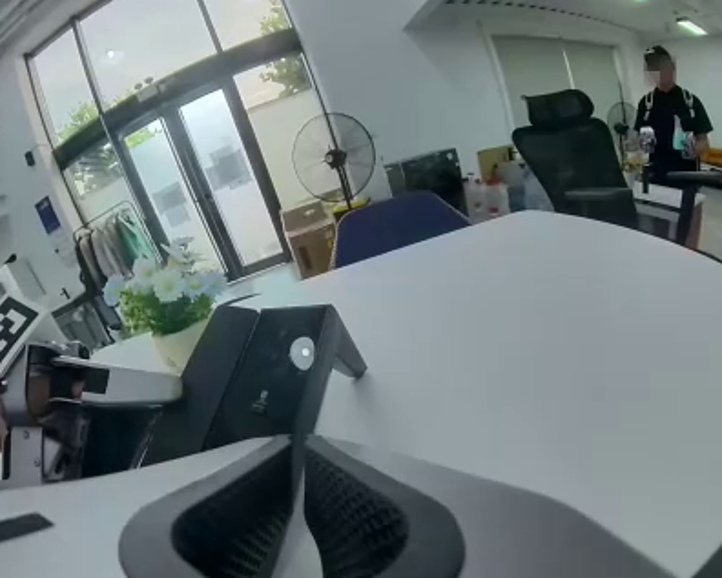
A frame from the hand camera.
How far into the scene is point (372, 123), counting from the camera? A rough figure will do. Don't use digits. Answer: three hundred two centimetres
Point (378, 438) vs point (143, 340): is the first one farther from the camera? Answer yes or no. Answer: no
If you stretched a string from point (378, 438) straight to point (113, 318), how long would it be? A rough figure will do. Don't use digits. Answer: four hundred eleven centimetres
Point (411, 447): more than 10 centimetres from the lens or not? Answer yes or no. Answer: yes
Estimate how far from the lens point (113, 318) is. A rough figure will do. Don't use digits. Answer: two hundred seventy-two centimetres
